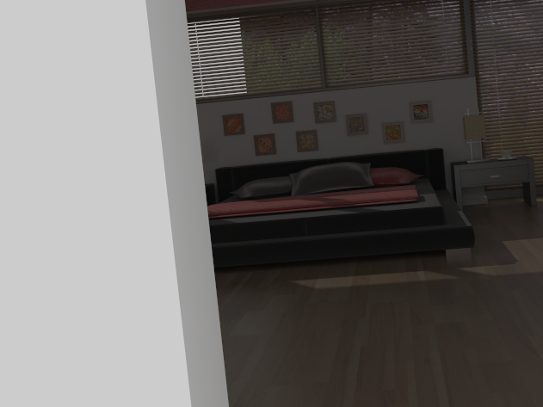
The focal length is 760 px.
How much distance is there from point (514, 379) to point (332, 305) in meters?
1.40

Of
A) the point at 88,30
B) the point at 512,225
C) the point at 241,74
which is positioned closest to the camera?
the point at 88,30

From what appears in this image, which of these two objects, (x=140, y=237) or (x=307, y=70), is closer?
(x=140, y=237)

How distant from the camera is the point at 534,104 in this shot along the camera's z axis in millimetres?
7205

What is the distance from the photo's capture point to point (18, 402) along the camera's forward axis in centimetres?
110

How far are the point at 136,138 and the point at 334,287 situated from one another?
3.36 m

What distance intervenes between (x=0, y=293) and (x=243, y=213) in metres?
4.39

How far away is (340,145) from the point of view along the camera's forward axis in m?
7.26

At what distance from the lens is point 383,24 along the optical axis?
24.2ft

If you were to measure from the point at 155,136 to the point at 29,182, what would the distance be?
186 millimetres

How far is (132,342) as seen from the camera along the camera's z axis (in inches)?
41.9

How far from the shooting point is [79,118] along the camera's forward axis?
1036 mm

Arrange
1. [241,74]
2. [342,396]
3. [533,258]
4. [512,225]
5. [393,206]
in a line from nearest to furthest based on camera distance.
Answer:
[342,396]
[533,258]
[393,206]
[512,225]
[241,74]

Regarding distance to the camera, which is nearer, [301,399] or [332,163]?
[301,399]

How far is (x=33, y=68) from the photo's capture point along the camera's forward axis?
1038 mm

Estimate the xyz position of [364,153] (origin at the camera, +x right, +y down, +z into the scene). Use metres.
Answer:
(0.89, -0.48, 7.24)

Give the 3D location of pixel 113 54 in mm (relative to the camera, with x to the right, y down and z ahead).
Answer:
(-208, -196, 1019)

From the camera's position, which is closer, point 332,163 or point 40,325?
point 40,325

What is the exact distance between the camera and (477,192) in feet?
23.3

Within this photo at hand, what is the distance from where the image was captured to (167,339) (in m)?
1.05

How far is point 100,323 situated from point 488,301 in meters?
2.89

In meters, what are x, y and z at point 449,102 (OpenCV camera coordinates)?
(1.67, -0.95, 7.05)

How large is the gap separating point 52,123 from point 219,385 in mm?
481
